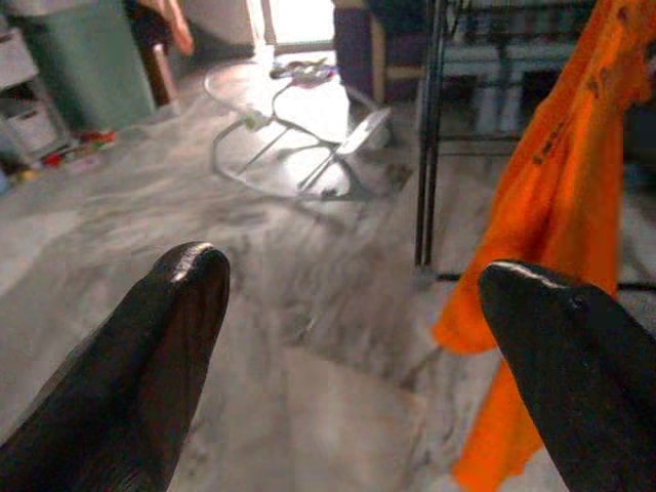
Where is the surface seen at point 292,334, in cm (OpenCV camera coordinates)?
(-8.9, 20.6, 94.4)

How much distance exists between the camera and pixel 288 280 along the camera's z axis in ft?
3.518

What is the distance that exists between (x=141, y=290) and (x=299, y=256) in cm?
106.6

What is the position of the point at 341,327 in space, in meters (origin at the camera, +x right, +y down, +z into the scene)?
(0.023, 0.191, 0.950)

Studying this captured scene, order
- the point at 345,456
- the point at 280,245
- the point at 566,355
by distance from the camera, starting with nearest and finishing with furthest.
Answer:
the point at 566,355 → the point at 345,456 → the point at 280,245

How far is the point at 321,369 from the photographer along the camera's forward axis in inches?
34.38

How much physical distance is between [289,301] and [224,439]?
347 millimetres

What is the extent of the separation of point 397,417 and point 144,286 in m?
0.799

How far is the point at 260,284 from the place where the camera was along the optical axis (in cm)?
106.6

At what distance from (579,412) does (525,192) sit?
0.331 meters

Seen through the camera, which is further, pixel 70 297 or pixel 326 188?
pixel 326 188

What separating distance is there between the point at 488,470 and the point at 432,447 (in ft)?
1.005

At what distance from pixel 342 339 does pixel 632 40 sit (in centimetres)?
74.1

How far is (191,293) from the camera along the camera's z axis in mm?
76

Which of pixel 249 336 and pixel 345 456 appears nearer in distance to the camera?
pixel 345 456

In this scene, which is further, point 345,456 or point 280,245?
point 280,245

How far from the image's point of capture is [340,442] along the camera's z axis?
759 mm

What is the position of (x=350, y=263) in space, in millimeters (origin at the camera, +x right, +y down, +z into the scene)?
(49, 52, 1101)

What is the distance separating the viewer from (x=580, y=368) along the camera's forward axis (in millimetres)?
65

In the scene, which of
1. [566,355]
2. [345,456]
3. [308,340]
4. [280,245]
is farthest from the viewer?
[280,245]

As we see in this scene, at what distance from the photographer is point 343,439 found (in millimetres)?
762

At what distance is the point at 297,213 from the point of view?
1283 millimetres

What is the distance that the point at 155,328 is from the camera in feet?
0.210
